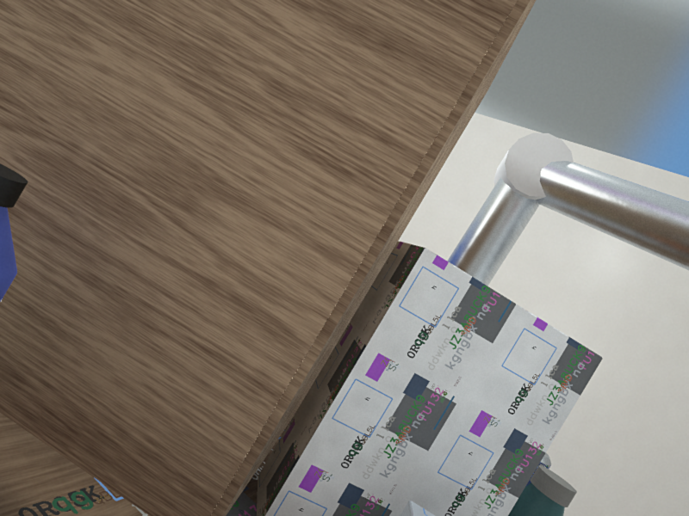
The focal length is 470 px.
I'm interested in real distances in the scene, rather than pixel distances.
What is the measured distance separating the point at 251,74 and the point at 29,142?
142mm

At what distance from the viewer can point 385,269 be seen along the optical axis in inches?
14.14

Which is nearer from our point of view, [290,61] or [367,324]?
[290,61]

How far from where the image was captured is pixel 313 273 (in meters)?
0.268

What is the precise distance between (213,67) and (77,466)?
246mm

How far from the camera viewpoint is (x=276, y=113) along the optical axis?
274mm

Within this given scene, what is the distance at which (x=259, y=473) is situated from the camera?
0.371 m

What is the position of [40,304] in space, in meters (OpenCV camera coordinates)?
(-0.181, 0.027, 0.282)

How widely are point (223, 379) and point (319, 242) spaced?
3.75 inches

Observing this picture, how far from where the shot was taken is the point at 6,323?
11.17 inches

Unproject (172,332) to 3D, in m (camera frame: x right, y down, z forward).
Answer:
(-0.099, 0.043, 0.274)

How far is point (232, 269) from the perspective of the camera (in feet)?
0.894

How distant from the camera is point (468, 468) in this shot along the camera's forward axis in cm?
32.8

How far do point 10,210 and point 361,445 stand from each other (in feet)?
0.864

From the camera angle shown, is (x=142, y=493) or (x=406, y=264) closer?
(x=142, y=493)

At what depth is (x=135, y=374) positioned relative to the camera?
275 mm

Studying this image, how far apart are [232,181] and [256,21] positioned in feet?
0.311

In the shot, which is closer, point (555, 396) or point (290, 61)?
point (290, 61)

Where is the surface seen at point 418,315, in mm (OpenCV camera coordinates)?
(48, 37, 310)

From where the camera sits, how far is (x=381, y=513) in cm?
32.1

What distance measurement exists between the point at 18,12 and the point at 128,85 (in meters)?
0.087
